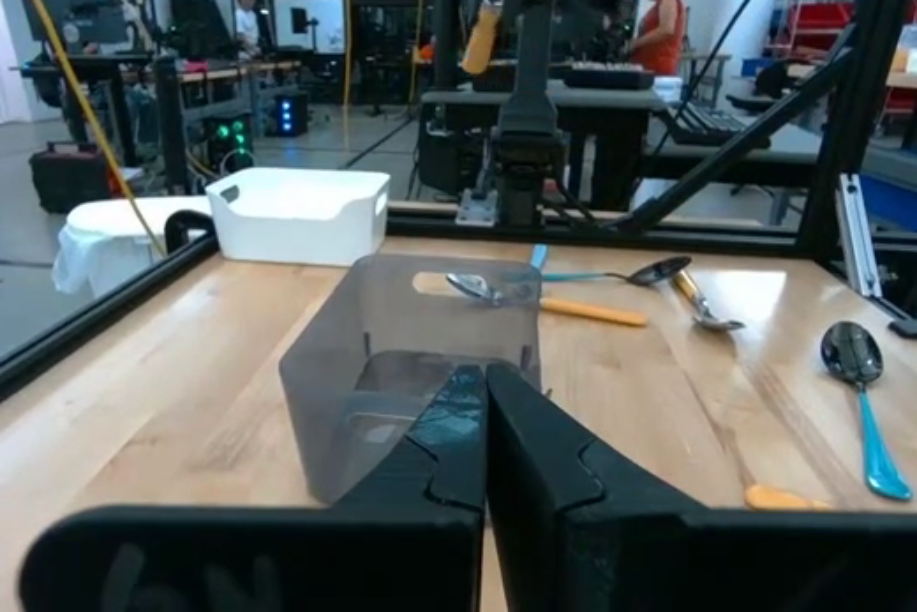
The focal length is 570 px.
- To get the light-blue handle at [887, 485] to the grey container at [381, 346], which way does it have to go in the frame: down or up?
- up
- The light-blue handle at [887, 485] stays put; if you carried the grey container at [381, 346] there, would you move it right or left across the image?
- right
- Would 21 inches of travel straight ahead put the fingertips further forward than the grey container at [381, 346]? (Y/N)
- Y
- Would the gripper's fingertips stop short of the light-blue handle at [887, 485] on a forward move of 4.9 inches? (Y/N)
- Y
